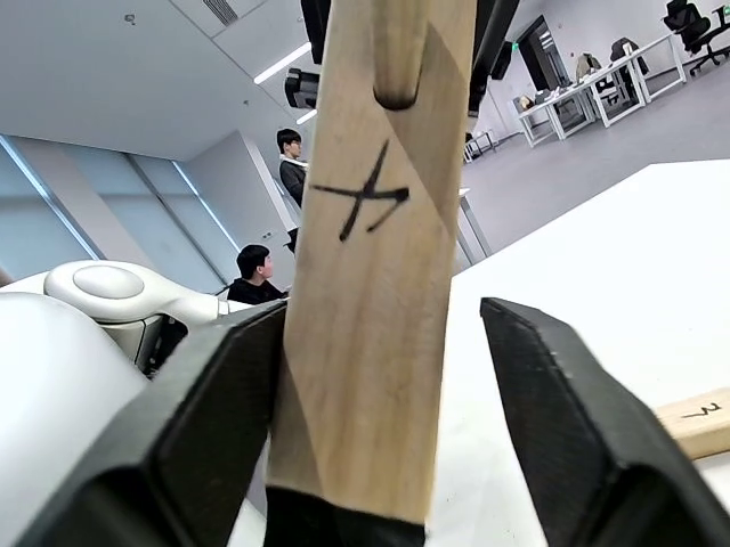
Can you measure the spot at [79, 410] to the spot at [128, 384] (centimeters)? 2.9 centimeters
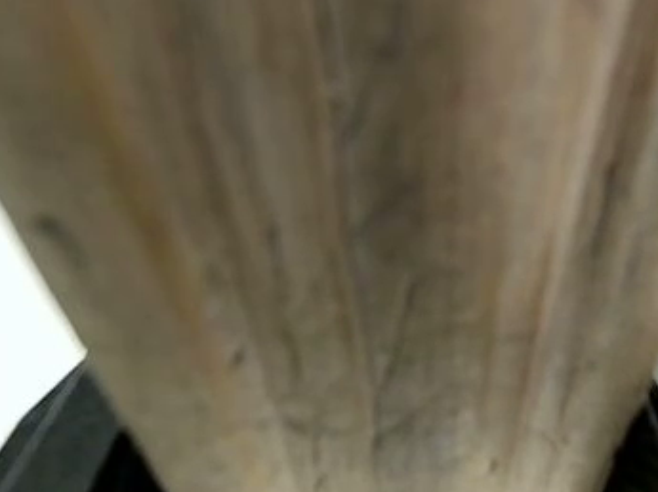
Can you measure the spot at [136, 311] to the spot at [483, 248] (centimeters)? 3.7 centimeters
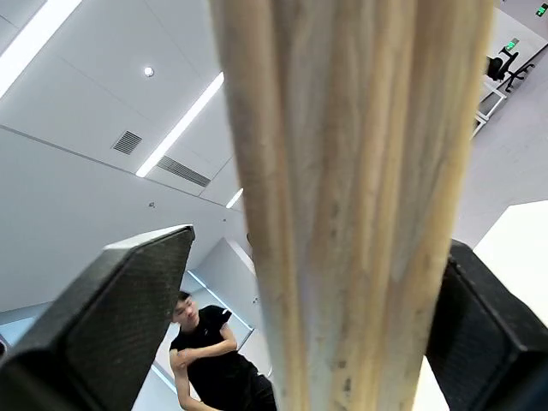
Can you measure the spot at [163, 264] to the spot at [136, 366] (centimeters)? 2.5 centimeters
